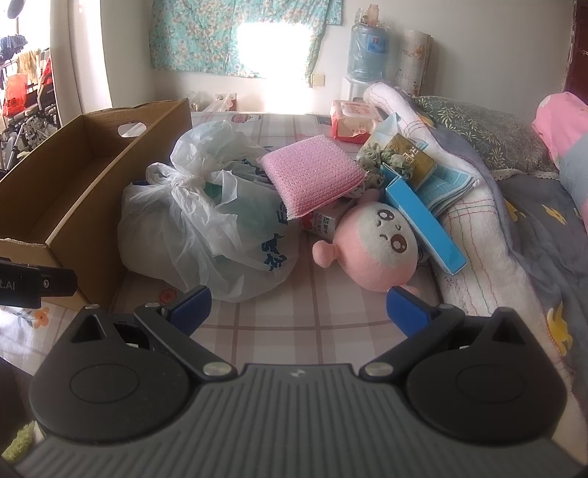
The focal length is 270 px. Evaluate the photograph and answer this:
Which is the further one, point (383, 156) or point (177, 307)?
point (383, 156)

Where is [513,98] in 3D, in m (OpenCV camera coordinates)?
(1.819, -1.056, 1.615)

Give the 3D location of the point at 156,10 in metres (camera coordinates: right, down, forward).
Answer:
(-1.002, -1.504, 1.310)

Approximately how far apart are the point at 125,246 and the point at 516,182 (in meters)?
0.661

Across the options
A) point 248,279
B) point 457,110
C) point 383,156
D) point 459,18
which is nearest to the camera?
point 248,279

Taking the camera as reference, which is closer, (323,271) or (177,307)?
(177,307)

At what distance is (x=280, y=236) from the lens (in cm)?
29.0

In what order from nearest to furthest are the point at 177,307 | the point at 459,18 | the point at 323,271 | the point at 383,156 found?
1. the point at 177,307
2. the point at 323,271
3. the point at 383,156
4. the point at 459,18

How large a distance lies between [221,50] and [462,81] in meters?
1.779

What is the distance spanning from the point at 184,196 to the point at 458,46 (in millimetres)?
2142

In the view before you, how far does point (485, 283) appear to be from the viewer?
0.794 feet

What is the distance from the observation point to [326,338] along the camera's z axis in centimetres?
24.7

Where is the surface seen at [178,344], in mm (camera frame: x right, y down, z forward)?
(-32, 32, 64)

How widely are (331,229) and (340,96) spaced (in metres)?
1.798

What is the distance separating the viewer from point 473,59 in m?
1.476

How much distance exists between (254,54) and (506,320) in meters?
1.996

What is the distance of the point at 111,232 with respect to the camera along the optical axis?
0.259 meters

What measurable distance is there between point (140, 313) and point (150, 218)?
20.5 cm

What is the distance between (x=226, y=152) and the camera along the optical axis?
309 millimetres

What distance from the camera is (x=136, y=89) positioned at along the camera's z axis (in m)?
1.507

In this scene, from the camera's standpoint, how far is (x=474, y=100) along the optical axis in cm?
169.6

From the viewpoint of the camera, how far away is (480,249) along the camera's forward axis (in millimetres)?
273

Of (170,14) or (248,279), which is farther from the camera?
(170,14)
